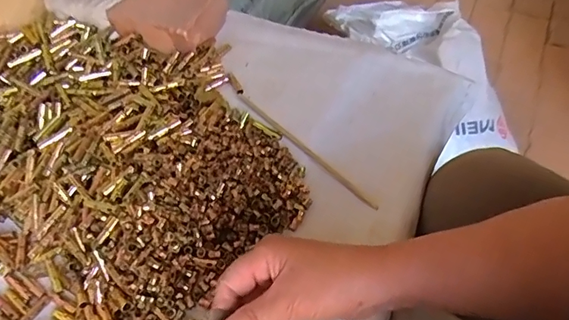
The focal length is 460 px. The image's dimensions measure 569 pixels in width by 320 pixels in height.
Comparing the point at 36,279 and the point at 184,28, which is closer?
the point at 36,279

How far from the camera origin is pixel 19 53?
0.571 metres

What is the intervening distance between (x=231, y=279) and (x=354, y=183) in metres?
0.193

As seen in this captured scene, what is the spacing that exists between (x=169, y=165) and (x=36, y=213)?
0.519 ft

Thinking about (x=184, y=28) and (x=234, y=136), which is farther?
(x=184, y=28)

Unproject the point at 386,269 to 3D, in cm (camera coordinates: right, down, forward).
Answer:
(7.0, 7.5, 31.2)

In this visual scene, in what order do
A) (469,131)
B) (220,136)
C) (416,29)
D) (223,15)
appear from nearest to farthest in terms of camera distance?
1. (220,136)
2. (223,15)
3. (469,131)
4. (416,29)

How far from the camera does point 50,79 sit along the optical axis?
0.582m

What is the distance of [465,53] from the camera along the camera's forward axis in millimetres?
1010

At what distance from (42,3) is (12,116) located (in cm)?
17.8

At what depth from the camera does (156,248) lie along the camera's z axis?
0.437 metres

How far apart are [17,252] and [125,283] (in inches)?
5.18

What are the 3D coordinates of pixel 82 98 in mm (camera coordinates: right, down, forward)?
(-247, -76, 564)

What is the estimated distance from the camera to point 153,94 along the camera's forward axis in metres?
0.538

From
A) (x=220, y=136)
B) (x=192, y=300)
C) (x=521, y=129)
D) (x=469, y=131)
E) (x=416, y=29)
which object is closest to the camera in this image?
(x=192, y=300)

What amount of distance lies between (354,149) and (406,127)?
0.070 meters

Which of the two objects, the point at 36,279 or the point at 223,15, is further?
the point at 223,15

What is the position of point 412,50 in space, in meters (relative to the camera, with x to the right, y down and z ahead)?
(0.298, -0.253, 1.055)

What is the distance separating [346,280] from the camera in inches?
12.20

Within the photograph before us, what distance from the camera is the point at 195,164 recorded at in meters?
0.455

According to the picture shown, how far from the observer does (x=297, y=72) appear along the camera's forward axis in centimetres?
55.3

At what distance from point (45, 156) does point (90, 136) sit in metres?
0.060

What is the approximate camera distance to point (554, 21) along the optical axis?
143.7 cm
